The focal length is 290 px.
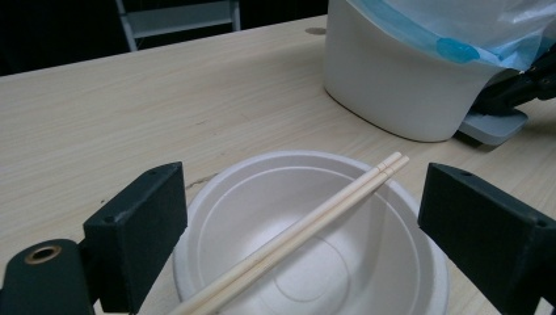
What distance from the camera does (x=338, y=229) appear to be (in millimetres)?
191

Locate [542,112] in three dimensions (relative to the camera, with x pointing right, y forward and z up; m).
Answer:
(0.310, 0.332, 0.053)

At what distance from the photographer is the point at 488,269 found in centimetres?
7.3

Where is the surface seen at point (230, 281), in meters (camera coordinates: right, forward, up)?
(-0.020, 0.118, -0.051)

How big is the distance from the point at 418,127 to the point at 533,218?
226 mm

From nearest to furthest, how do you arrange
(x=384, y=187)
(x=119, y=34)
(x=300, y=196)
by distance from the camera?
(x=384, y=187), (x=300, y=196), (x=119, y=34)

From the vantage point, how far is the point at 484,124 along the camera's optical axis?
0.870ft

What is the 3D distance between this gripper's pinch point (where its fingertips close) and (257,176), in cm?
7.7

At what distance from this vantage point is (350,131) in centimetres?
29.4

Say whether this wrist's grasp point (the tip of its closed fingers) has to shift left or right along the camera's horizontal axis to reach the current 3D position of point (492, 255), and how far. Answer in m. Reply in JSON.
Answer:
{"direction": "right", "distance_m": 0.045}

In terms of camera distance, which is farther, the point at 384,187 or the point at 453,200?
the point at 384,187

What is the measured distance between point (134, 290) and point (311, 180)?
0.14 meters

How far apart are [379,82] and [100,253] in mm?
268

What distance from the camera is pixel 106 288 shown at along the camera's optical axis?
6.3 cm

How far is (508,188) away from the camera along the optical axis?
0.24 meters

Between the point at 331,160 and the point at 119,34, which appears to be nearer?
the point at 331,160

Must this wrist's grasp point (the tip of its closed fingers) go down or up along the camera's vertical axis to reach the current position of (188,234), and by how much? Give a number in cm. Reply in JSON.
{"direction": "down", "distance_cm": 3.1}

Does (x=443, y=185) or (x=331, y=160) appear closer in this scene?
(x=443, y=185)

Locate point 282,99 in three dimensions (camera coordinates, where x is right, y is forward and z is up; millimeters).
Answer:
(5, 344, 71)

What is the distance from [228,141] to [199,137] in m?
0.03

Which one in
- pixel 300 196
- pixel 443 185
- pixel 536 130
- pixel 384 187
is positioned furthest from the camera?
pixel 536 130

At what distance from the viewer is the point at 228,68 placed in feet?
1.35

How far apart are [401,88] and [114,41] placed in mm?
1840

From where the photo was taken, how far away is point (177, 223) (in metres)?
0.09

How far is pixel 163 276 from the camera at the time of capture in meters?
0.17

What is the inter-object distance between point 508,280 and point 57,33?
1.93m

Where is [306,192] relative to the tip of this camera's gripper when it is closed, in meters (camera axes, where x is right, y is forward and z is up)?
(0.010, 0.082, -0.016)
